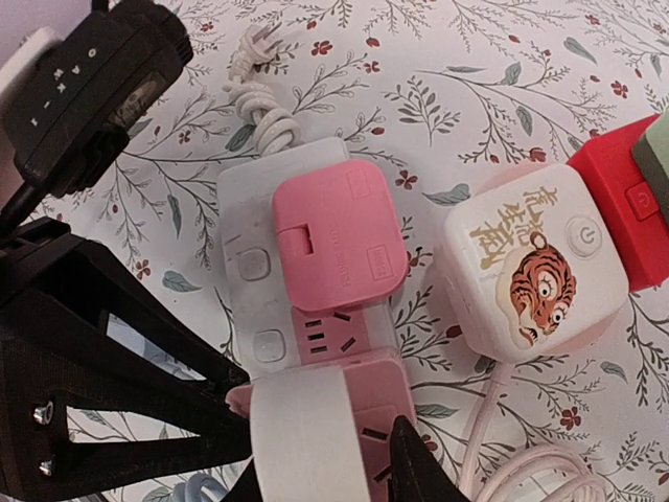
Depth reading at the spot at (373, 329)? [centimeters] Just the number. 16.0
How far is the spot at (543, 468) from me, looking through this camera? [centimeters] Just the number. 15.0
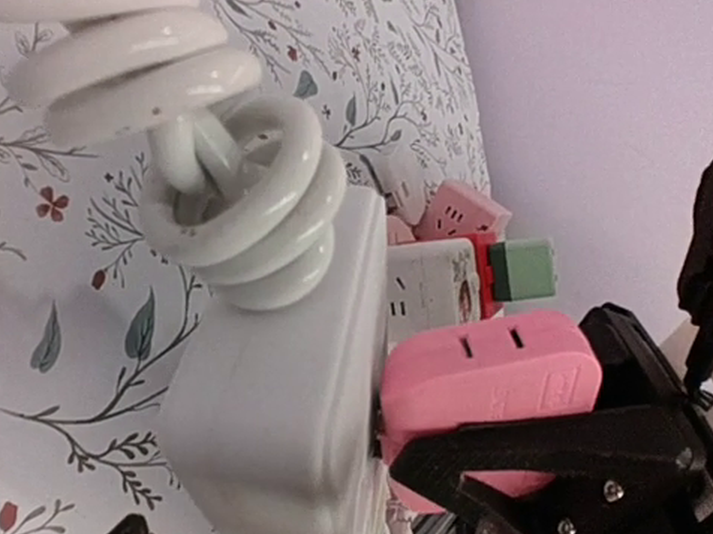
Depth reading at the spot at (205, 124)? [centimeters] Just the number. 6.9
How far is the spot at (559, 86) from me, looking through this camera? [centimeters] Just the number. 71.6
